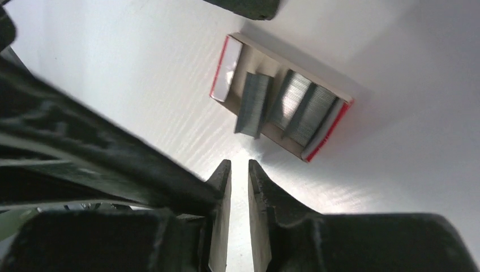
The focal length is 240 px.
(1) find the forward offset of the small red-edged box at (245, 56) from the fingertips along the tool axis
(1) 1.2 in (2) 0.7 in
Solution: (1)
